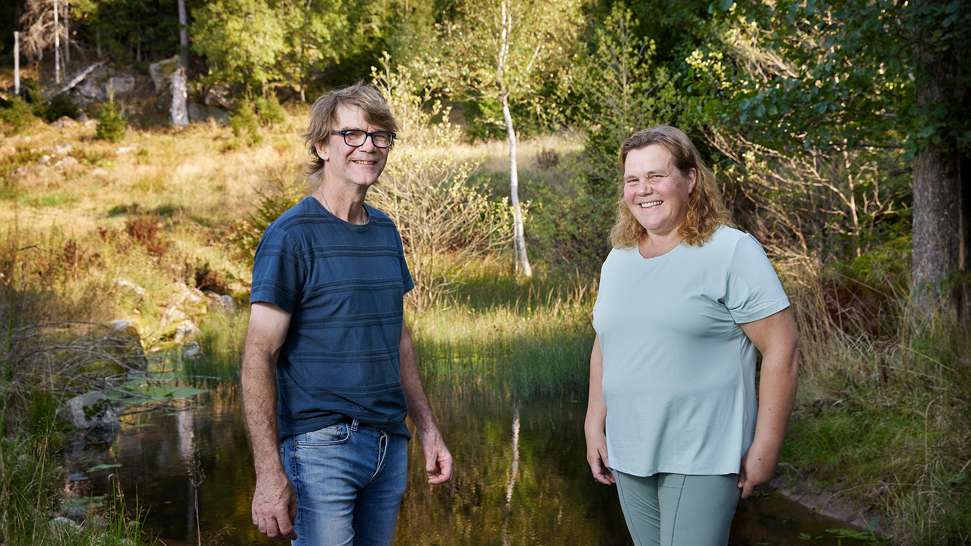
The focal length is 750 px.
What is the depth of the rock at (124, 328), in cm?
861.7
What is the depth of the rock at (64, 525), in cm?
296.5
